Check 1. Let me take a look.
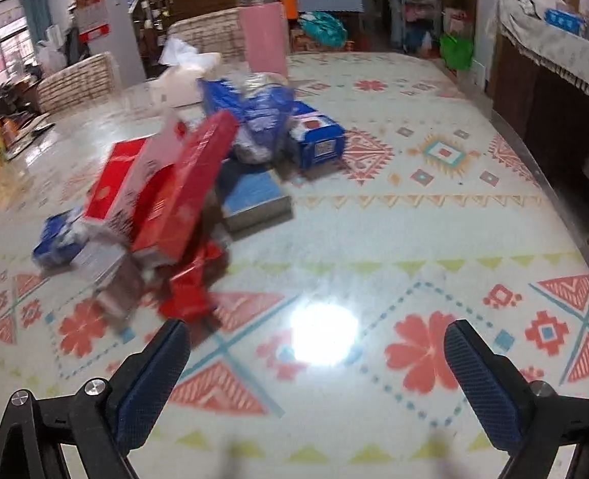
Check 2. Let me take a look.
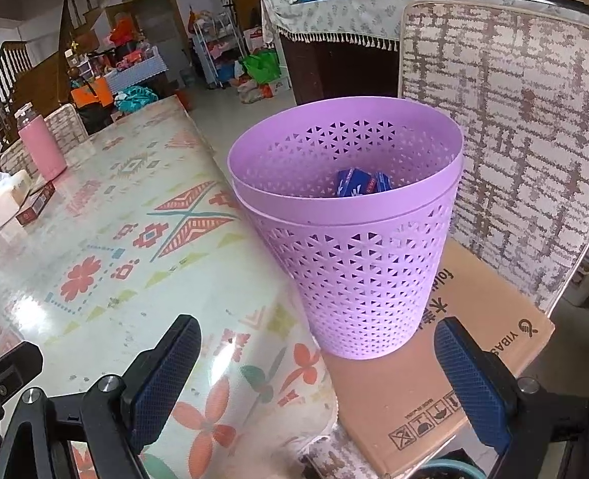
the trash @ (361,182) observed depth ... 34.8 centimetres
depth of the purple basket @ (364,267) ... 22.6 centimetres
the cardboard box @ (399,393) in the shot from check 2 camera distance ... 31.7 centimetres
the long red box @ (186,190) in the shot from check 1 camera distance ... 20.6 centimetres
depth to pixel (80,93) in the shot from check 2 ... 205.5 centimetres
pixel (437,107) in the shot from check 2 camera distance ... 44.7 centimetres
